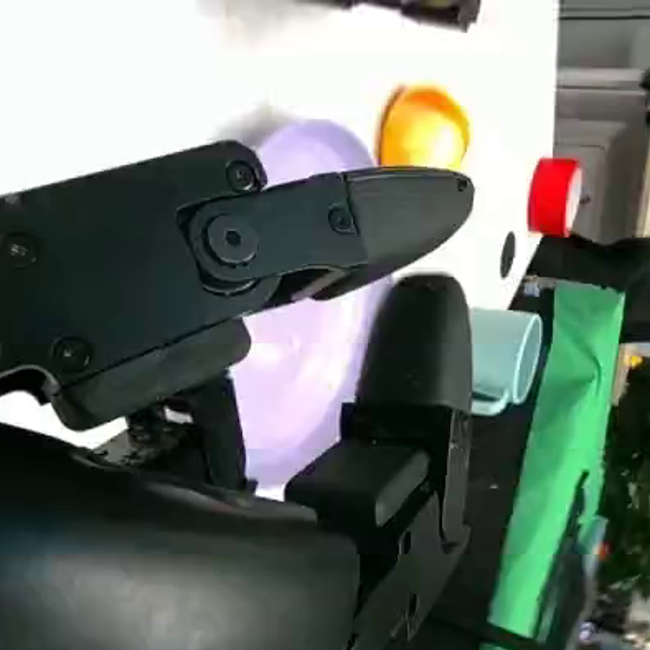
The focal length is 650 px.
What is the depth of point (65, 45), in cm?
21.9
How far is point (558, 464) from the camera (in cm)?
102.1
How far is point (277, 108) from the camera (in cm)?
33.0
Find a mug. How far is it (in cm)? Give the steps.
Location: (505, 337)
Edges: (506, 310), (506, 406)
Size in pixels = 406 - 310 = 96 px
Physical size ≈ 8.3 cm
Distance = focal length × physical size / size in pixels = 650 × 8.3 / 96 = 56.2 cm
